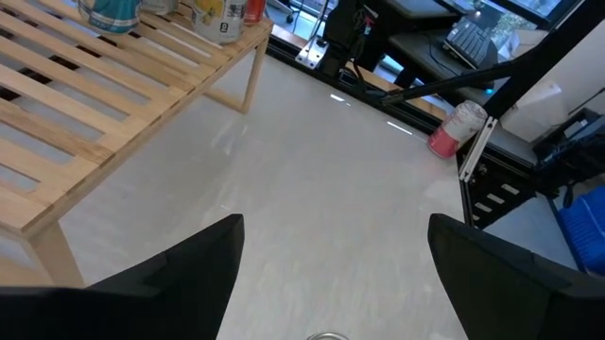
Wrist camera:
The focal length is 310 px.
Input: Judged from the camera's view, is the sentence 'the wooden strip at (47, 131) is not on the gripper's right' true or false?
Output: true
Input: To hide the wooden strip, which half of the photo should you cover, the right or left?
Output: left
